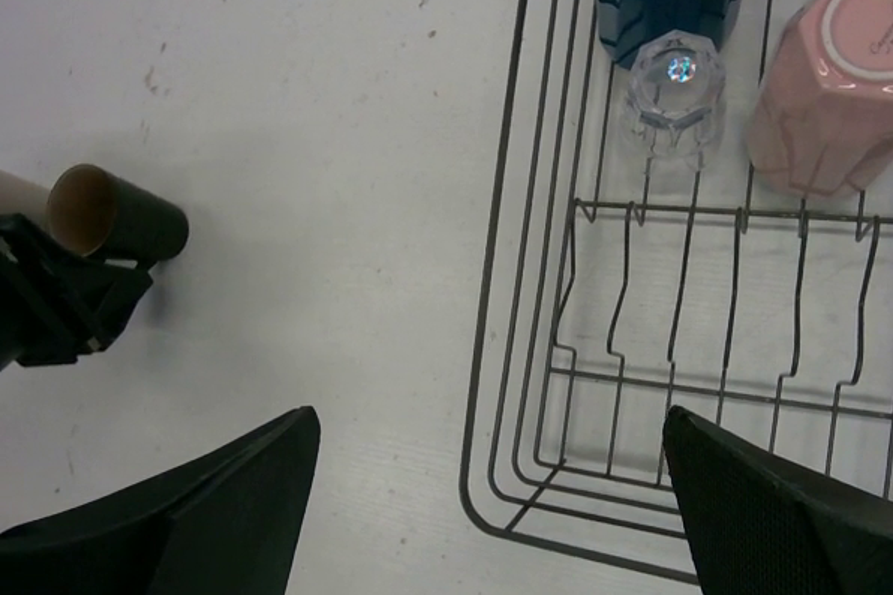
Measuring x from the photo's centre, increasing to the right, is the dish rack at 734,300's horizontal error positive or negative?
positive
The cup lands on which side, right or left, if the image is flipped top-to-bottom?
left
